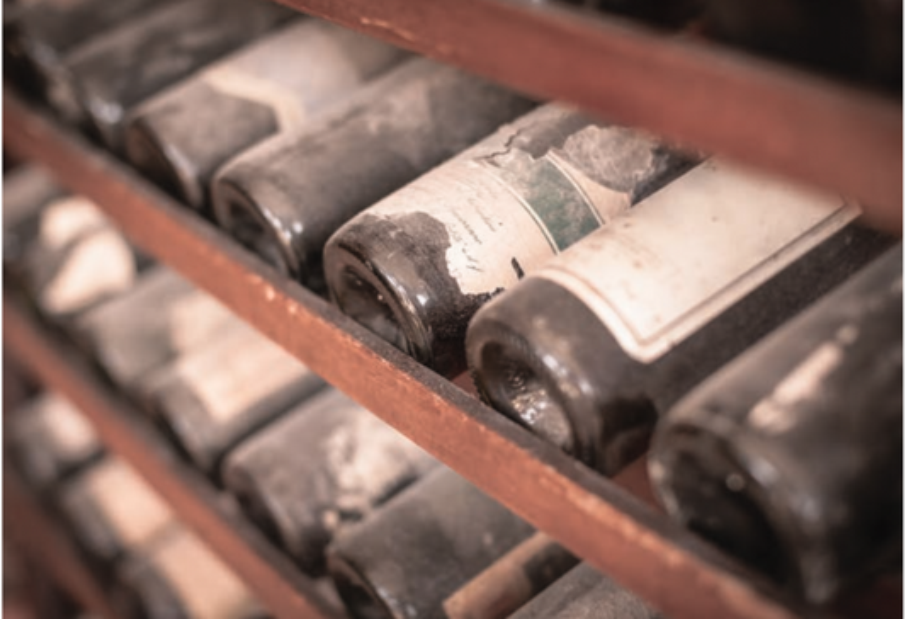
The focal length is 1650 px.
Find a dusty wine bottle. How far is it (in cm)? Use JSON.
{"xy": [658, 306], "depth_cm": 67.5}
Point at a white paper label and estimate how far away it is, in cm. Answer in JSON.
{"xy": [694, 252], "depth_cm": 68.6}
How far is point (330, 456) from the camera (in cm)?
100.1
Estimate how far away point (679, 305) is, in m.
0.675
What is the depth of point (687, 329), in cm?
67.8
